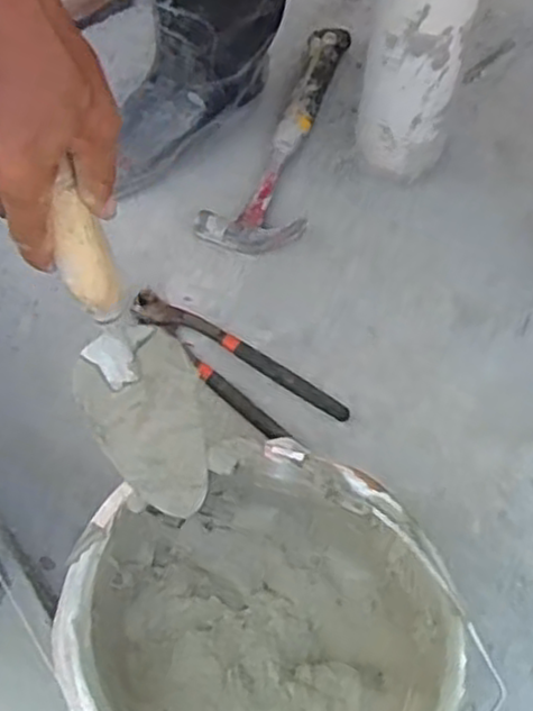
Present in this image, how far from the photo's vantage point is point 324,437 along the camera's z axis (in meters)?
0.720

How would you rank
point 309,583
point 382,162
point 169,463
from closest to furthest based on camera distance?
1. point 169,463
2. point 309,583
3. point 382,162

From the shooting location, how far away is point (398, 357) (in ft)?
2.471

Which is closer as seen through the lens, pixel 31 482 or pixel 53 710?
pixel 53 710

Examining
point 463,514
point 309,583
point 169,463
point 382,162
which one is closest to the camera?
point 169,463

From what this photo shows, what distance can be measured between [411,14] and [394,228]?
0.757ft

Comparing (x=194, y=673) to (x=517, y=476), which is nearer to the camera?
(x=194, y=673)

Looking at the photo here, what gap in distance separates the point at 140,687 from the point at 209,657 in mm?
52

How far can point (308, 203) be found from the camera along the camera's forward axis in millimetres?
812

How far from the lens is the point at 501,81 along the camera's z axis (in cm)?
91.8

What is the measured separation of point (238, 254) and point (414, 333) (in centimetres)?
18.5

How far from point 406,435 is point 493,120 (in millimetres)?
390

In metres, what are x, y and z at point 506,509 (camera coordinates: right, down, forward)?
(0.206, 0.132, 0.700)

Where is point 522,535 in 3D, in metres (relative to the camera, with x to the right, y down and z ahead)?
(0.216, 0.152, 0.690)

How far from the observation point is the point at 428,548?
0.525 meters

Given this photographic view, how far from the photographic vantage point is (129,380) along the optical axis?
529mm

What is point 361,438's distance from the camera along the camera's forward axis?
2.369 ft

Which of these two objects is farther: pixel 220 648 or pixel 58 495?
pixel 58 495

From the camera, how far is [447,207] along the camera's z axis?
2.760 feet

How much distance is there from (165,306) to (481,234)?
1.089 feet

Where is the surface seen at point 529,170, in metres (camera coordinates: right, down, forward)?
(0.278, -0.196, 0.873)

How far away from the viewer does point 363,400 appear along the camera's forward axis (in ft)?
2.415

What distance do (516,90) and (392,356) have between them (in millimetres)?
375
